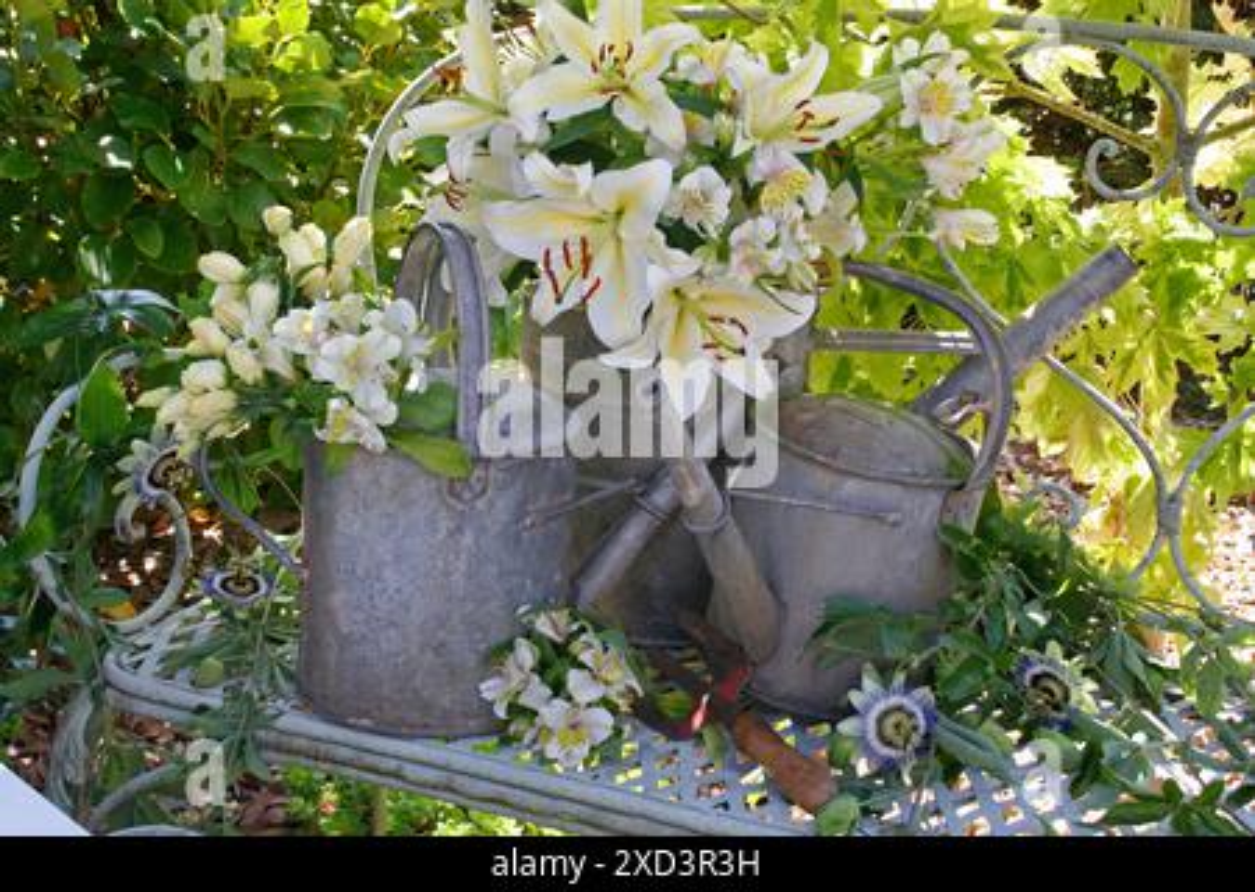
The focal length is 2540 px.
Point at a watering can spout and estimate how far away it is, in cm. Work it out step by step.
Position in the image: (1036, 330)
Endpoints: (921, 413), (1130, 257)
Span in pixels = sqrt((1130 - 921)**2 + (413 - 257)**2) = 261 px
Actual span ~ 22.1 cm
Distance = focal length * actual span / span in pixels = 2540 * 22.1 / 261 = 215.1 cm
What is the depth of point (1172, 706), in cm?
221.9
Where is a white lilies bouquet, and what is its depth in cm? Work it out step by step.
Position in the image: (308, 352)
Endpoints: (191, 321), (450, 397)
Span in pixels = sqrt((450 - 191)**2 + (397 - 321)**2) = 270 px
Actual span ~ 21.0 cm
Distance = focal length * actual span / span in pixels = 2540 * 21.0 / 270 = 197.6 cm
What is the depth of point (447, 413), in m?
1.981
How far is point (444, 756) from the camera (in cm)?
201.9
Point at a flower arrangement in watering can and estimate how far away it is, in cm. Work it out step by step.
Position in the image: (372, 472)
Endpoints: (283, 210), (467, 728)
Span in pixels = sqrt((467 - 283)**2 + (728 - 210)**2) = 550 px
Actual span ~ 43.5 cm
Distance = focal length * actual span / span in pixels = 2540 * 43.5 / 550 = 200.9 cm
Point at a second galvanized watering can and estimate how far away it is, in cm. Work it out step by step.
Position in the image: (425, 544)
Endpoints: (391, 728), (469, 243)
Span in pixels = sqrt((469 - 391)**2 + (728 - 243)**2) = 491 px
Actual span ~ 39.2 cm
Distance = focal length * actual span / span in pixels = 2540 * 39.2 / 491 = 202.8 cm
